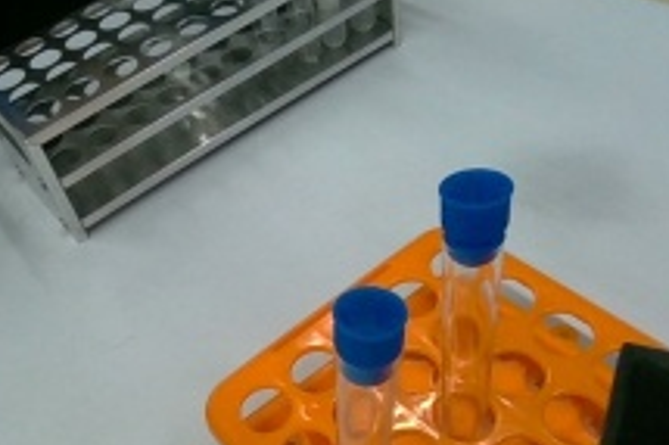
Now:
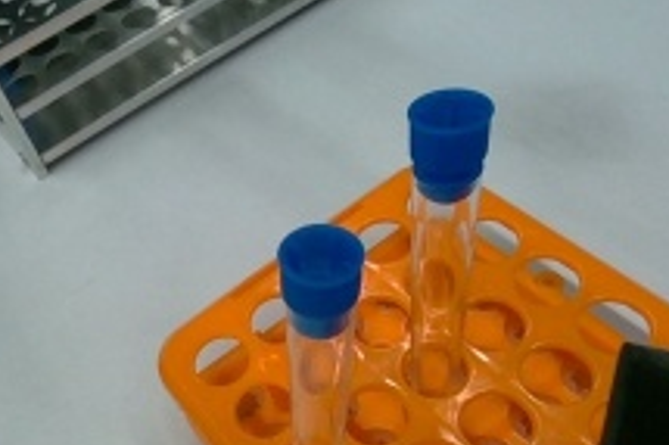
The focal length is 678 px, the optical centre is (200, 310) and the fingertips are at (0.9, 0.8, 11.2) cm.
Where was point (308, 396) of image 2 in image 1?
[351, 441]
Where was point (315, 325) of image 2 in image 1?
[363, 374]
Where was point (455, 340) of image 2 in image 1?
[482, 388]
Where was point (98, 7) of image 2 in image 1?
[137, 87]
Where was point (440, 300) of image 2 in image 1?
[466, 352]
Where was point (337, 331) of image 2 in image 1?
[383, 379]
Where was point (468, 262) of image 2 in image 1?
[493, 318]
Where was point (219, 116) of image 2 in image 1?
[246, 184]
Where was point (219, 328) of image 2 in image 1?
[261, 379]
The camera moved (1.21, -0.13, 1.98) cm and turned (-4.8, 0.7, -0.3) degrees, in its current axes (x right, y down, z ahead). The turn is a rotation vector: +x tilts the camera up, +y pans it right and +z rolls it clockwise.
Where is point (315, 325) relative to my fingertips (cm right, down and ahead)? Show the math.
In image 1: (363, 374)
Lens distortion: small
Without the rotation = (363, 374) rotated by (4.8, -0.7, 0.3) degrees = (353, 318)
Shift in x = 353 − 315 = 38 px
Pixels from centre = 353 − 200 = 153 px
Depth = (focal length × move right − pixels from centre × move ahead) / shift = (678 × 1.21 − 153 × 1.98) / 38 = (820.38 − 302.94) / 38 = 517.44 / 38 = 13.6 cm
Right of the camera = (x − centre x) × depth / focal length = (315 − 200) × 13.6 / 678 = 2.3 cm
Down from the camera = (y − centre y) × depth / focal length = (325 − 310) × 13.6 / 678 = 0.3 cm
From the fingertips = (right, down, depth) − fingertips = (2.3, 0.3, 13.6) − (0.9, 0.8, 11.2) = (1.4, -0.5, 2.4) cm
Between the fingers? no
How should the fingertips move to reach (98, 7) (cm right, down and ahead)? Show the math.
In image 1: (137, 87)
Lens distortion: small
Without the rotation = (137, 87) rotated by (4.8, -0.7, 0.3) degrees = (128, 21)
Shift in x = 128 − 98 = 30 px
Pixels from centre = 128 − 200 = -72 px
Depth = (focal length × move right − pixels from centre × move ahead) / shift = (678 × 1.21 − (-72) × 1.98) / 30 = (820.38 − (-142.56)) / 30 = 962.94 / 30 = 32.1 cm
Right of the camera = (x − centre x) × depth / focal length = (98 − 200) × 32.1 / 678 = -4.8 cm
Down from the camera = (y − centre y) × depth / focal length = (7 − 310) × 32.1 / 678 = -14.3 cm
From the fingertips = (right, down, depth) − fingertips = (-4.8, -14.3, 32.1) − (0.9, 0.8, 11.2) = (-5.7, -15.1, 20.9) cm
Between the fingers? no
